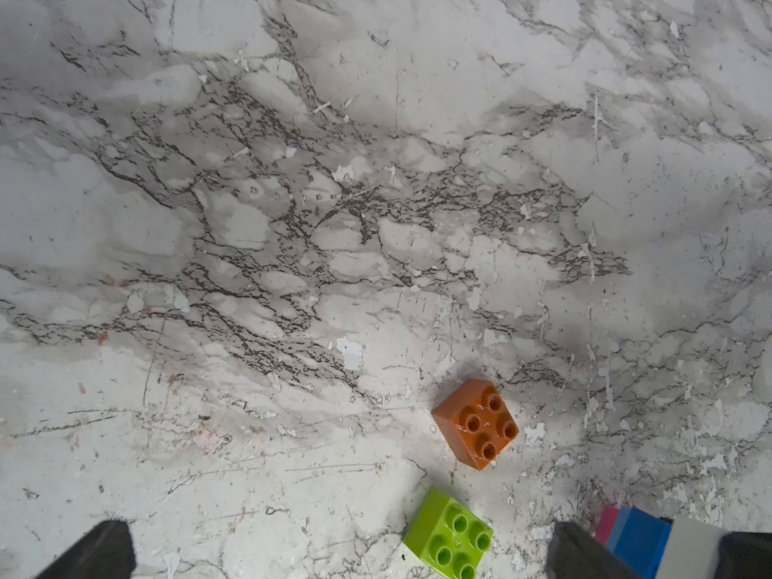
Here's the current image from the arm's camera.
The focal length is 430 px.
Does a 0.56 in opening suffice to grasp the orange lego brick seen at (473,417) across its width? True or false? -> false
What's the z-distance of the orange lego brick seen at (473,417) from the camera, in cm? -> 21.9 cm
